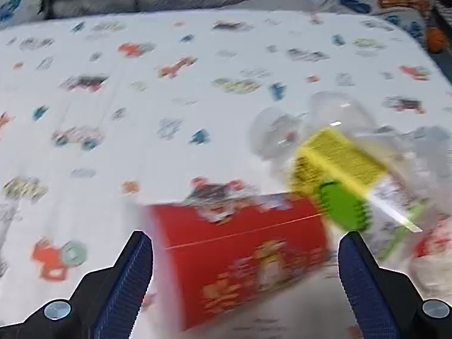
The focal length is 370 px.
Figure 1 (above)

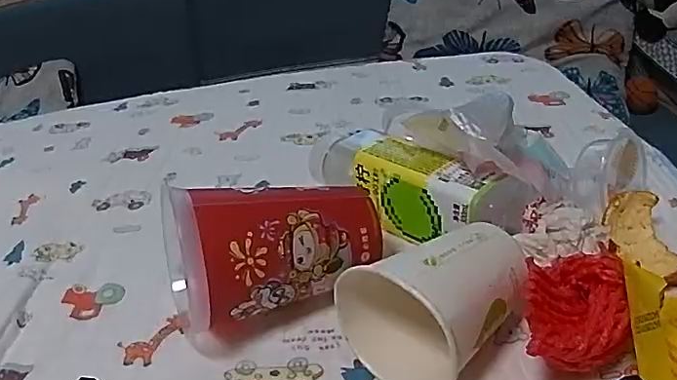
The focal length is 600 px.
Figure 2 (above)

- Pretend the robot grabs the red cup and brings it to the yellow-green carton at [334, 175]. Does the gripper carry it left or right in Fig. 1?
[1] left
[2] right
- 2
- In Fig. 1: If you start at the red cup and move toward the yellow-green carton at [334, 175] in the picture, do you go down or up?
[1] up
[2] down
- 1
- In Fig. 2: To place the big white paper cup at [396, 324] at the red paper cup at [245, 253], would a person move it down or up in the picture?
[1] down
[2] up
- 2
